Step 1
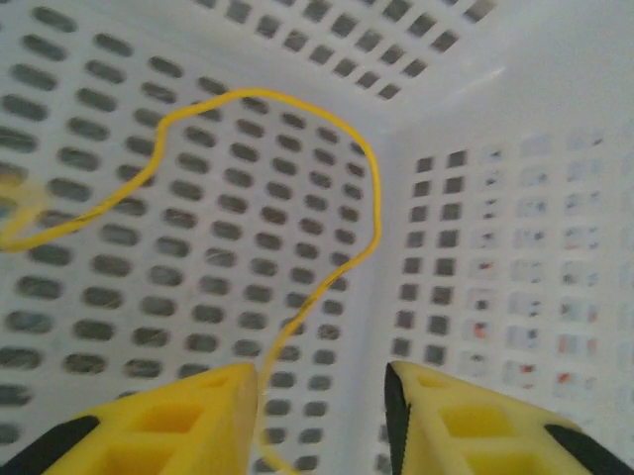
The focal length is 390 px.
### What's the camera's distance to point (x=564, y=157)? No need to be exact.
5 inches.

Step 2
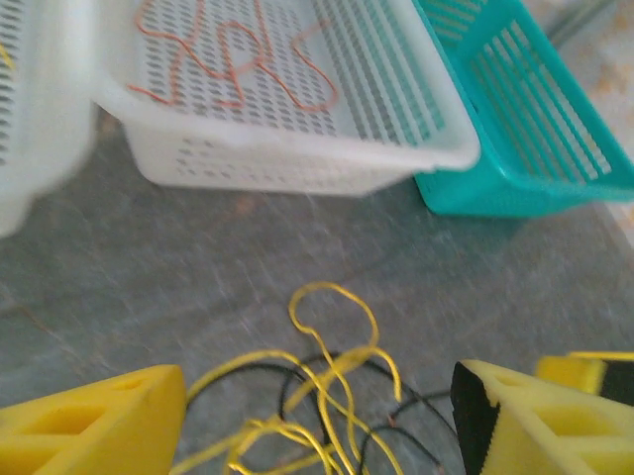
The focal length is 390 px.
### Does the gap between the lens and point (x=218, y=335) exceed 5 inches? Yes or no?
Yes.

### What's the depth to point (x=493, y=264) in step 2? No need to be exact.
16 inches.

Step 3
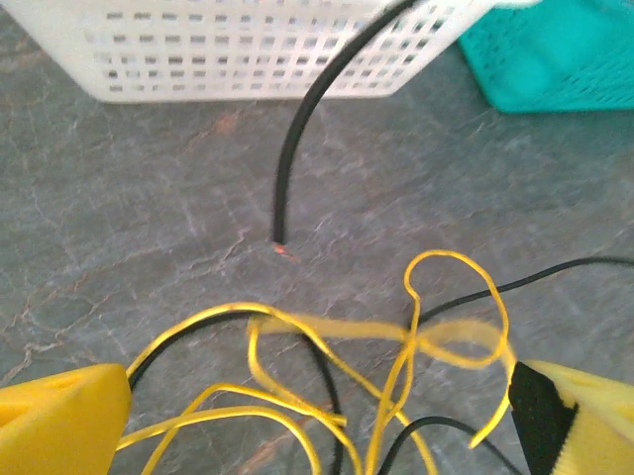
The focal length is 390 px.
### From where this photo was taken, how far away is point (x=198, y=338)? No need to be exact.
7 inches.

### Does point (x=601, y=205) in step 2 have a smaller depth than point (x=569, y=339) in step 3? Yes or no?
No.

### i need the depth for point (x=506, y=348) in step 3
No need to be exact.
8 inches.

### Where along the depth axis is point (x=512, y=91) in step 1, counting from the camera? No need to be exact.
5 inches.

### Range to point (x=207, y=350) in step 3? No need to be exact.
7 inches.

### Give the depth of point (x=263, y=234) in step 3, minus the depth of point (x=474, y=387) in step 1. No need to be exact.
5 inches.

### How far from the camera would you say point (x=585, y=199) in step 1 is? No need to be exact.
4 inches.

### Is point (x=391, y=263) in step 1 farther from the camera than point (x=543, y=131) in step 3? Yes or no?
No.

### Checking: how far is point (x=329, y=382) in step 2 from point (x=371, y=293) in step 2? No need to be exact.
3 inches.

